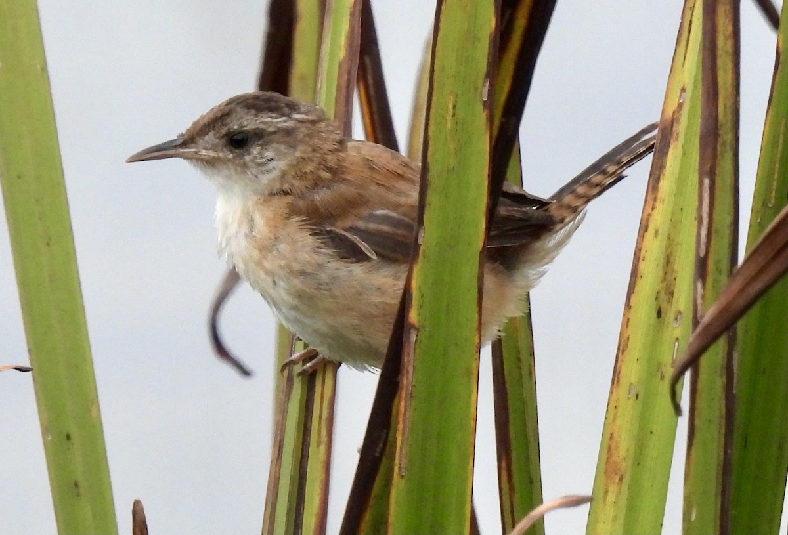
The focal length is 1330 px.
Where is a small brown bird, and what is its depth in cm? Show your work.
Pixel: (355, 222)
Endpoints: (131, 159), (556, 254)
Apparent size = √((556 − 131)² + (254 − 159)²) = 435 px
Physical size ≈ 9.4 cm
Distance from the camera = focal length × physical size / apparent size = 1330 × 9.4 / 435 = 28.7 cm
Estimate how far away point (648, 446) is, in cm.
19.7
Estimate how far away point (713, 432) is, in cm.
19.5
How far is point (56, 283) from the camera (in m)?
0.203
